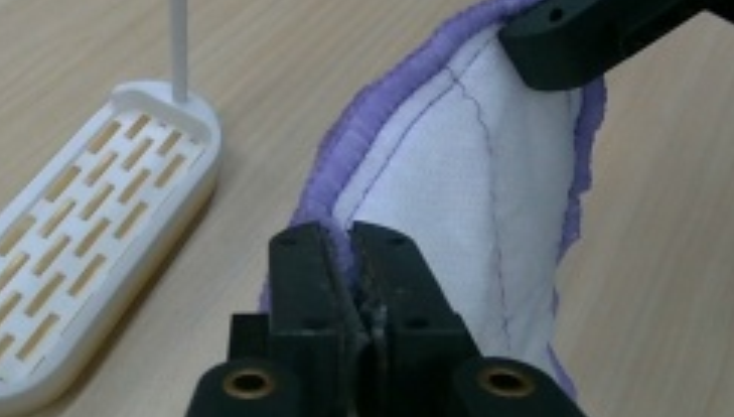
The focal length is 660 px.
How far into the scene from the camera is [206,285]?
278 mm

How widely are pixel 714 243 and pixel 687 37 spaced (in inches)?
6.24

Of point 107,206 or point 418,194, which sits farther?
point 107,206

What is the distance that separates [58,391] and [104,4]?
223mm

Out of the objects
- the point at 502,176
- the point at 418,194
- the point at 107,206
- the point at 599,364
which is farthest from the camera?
the point at 599,364

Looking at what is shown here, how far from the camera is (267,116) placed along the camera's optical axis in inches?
13.36

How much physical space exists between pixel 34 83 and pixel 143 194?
0.310 feet

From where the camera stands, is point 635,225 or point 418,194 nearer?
point 418,194

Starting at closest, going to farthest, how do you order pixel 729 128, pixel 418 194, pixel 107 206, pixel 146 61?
pixel 418 194
pixel 107 206
pixel 146 61
pixel 729 128

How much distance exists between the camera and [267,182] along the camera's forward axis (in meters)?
0.316

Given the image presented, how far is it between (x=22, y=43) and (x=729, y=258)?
384 mm

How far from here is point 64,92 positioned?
1.033ft

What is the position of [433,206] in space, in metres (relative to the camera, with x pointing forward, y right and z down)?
(0.126, 0.012, 0.000)

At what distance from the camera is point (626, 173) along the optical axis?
1.237 feet

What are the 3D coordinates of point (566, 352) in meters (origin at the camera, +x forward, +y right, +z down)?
(0.306, 0.088, 0.065)

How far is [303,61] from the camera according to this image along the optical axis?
0.366 metres

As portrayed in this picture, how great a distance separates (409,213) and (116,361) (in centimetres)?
18.0

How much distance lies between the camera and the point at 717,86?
43.5 centimetres

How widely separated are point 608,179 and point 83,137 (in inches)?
10.71

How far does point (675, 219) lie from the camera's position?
0.367 meters

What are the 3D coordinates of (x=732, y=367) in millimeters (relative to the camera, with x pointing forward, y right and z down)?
(325, 168, 74)

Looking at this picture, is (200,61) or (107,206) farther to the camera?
(200,61)

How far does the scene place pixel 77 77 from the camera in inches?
12.68
